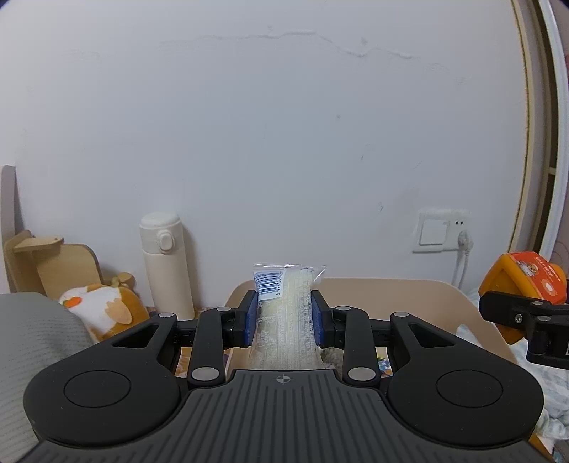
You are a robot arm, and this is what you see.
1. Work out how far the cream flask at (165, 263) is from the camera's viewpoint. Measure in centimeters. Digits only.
34.6
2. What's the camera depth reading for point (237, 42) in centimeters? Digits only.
31.6
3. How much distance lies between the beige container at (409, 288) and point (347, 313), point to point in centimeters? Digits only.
27.0
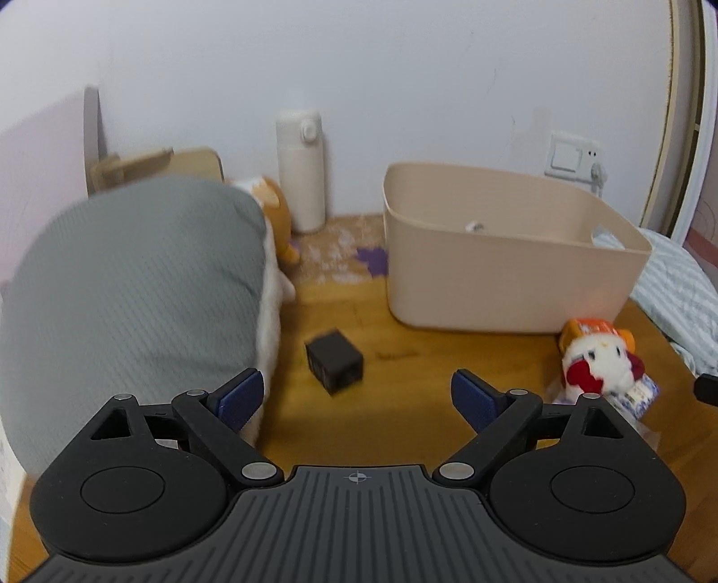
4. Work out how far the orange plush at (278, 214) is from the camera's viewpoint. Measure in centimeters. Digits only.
37.2
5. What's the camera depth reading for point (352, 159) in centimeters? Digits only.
50.0
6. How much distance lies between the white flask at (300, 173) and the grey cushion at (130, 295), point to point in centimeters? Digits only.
31.6
